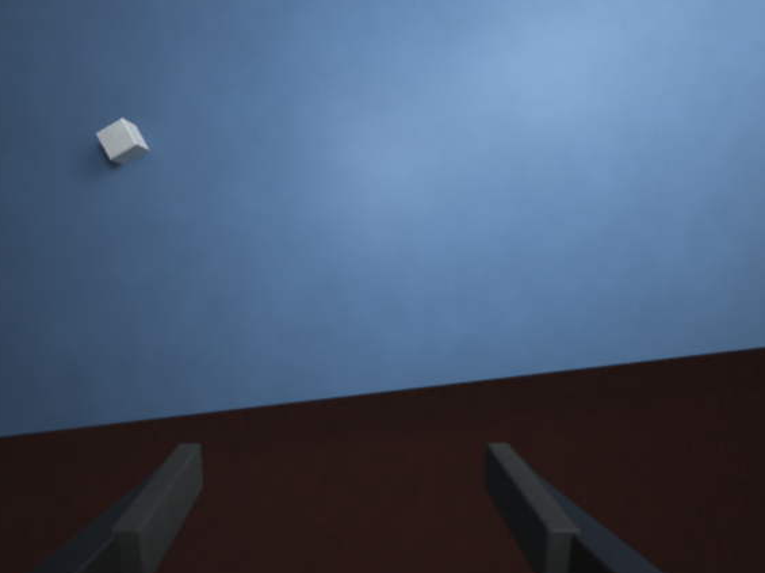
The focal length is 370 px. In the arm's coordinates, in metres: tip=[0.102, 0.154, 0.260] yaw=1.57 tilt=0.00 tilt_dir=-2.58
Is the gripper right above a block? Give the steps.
Block: at (122, 141)
Spot straight below the gripper: (341, 313)
Error right in the picture ~ -0.199 m
Error up in the picture ~ 0.166 m
Picture right, in the arm's axes = (cos(yaw), sin(yaw)) = (cos(1.57), sin(1.57)) = (0.001, 1.000)
Picture up, in the arm's axes = (-sin(yaw), cos(yaw)) = (-1.000, 0.001)
Move = error right * picture right + error up * picture up = -0.199 * (0.001, 1.000) + 0.166 * (-1.000, 0.001) = (-0.166, -0.199) m
New position = tip + move = (0.102, 0.154) + (-0.166, -0.199) = (-0.064, -0.045) m
Length of the move = sqrt((-0.166)**2 + (-0.199)**2) = 0.259 m
Lined up (within 0.02 m)? 0.259 >= 0.02, so no
